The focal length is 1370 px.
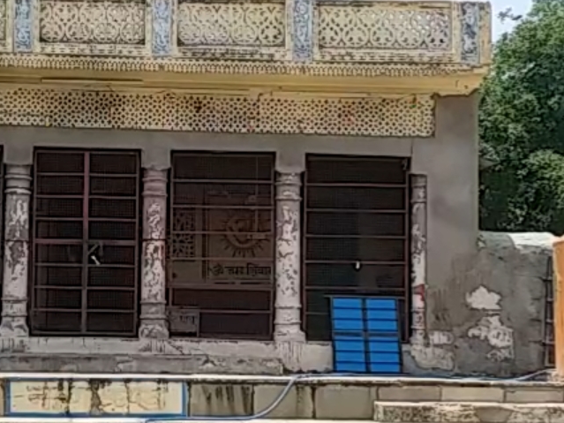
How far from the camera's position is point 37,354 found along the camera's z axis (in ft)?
49.7

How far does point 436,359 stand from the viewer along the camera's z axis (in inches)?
619

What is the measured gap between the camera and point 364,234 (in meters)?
18.1

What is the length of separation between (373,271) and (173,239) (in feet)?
9.27

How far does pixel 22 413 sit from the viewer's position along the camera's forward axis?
1213cm

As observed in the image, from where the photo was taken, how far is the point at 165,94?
1566 cm

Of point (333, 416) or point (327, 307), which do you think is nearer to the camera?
point (333, 416)

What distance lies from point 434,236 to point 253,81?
8.90ft

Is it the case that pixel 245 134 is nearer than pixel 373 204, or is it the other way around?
pixel 245 134

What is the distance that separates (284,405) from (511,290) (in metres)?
4.30

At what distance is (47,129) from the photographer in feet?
50.9

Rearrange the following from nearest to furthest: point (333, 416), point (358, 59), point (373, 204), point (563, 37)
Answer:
point (333, 416)
point (358, 59)
point (373, 204)
point (563, 37)

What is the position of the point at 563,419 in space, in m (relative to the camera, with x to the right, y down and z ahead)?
(2.50, 1.86, 12.65)

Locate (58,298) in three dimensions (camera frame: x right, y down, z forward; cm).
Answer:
(-291, 114, 1771)

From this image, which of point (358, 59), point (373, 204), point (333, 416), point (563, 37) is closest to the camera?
point (333, 416)

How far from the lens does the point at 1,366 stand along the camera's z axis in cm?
1479

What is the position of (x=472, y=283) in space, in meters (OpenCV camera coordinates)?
(2.14, 0.81, 15.91)

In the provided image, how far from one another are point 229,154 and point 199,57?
4.54ft

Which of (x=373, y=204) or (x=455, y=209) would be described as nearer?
(x=455, y=209)

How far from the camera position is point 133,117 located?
1565 cm

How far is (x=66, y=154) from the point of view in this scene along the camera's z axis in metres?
16.4

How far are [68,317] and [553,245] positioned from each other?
6.31 metres

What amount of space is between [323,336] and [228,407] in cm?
454
